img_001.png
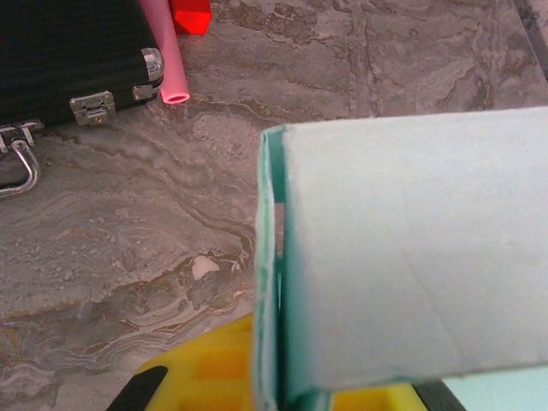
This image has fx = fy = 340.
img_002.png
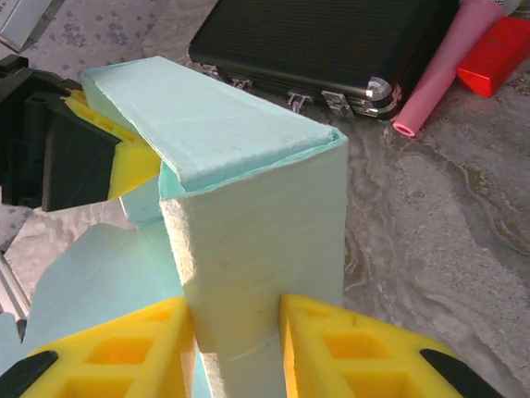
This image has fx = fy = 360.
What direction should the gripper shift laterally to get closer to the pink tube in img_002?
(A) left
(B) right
B
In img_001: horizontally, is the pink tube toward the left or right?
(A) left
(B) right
A
